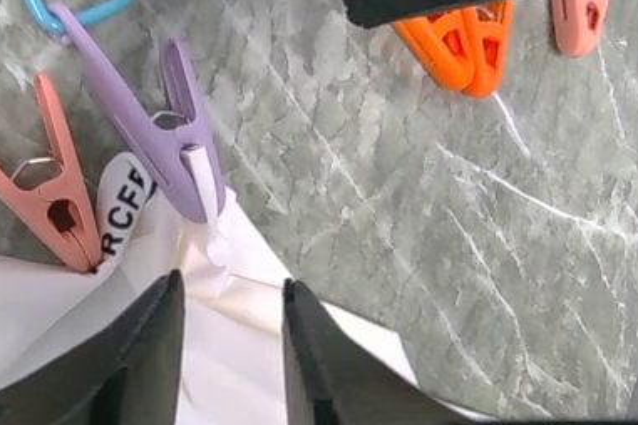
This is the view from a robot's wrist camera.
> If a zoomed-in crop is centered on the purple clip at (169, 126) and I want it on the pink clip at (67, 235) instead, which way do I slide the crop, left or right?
left
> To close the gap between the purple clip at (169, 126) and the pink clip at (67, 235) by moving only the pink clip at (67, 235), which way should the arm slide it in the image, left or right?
right
